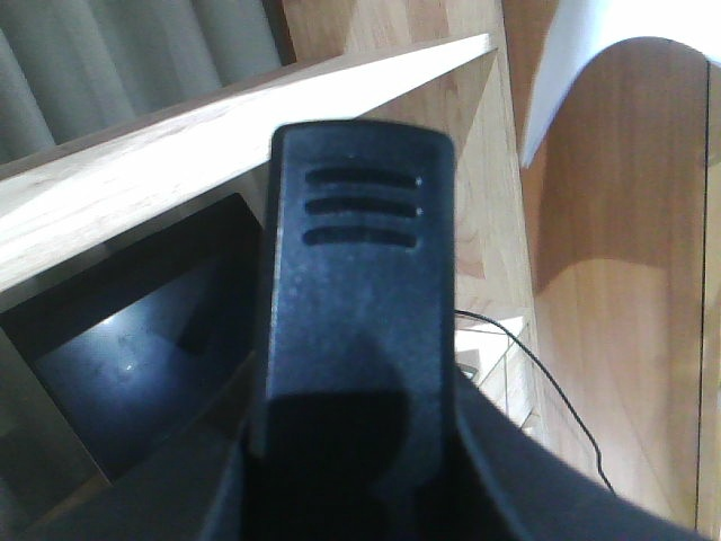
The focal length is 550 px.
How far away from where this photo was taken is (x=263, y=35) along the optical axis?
0.776 metres

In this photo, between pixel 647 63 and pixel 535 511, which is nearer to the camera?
pixel 535 511

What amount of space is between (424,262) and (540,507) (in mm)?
35

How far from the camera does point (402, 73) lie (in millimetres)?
434

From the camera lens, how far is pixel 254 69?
0.774 m

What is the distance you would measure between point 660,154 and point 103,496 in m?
0.678

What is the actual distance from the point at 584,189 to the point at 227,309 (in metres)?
0.458

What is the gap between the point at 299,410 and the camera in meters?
0.077

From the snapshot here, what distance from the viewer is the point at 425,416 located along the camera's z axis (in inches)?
3.10

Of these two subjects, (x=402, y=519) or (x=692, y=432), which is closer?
(x=402, y=519)

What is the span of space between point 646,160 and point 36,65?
0.677m

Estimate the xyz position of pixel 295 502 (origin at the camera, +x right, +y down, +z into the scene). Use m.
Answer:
(-0.006, 0.030, 0.065)

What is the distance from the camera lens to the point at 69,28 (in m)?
0.628

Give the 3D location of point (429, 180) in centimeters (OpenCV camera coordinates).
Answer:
(1.3, -1.0, 8.6)

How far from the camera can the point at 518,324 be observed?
71.2 cm

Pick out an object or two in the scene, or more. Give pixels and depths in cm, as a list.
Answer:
- stapler [357,283]: 8.2 cm

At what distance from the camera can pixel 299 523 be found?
6.0 centimetres

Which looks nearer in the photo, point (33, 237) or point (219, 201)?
point (33, 237)
